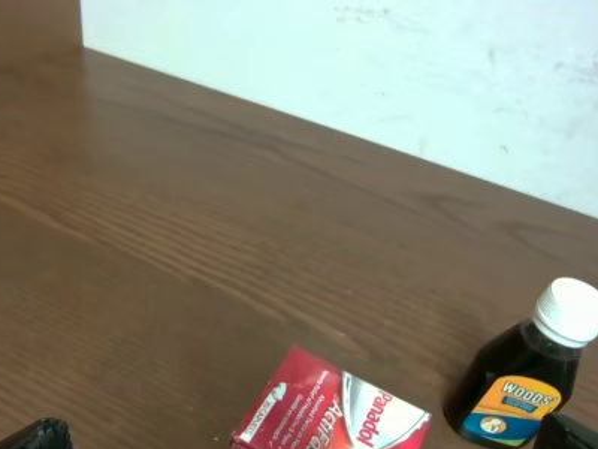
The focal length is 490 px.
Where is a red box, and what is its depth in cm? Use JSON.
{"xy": [326, 439], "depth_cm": 24.1}
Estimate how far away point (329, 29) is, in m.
0.562
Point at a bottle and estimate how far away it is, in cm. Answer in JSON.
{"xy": [516, 386], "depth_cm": 25.9}
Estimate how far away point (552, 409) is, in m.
0.262
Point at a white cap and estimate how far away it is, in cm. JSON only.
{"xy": [573, 312], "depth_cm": 23.1}
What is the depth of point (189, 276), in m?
0.362
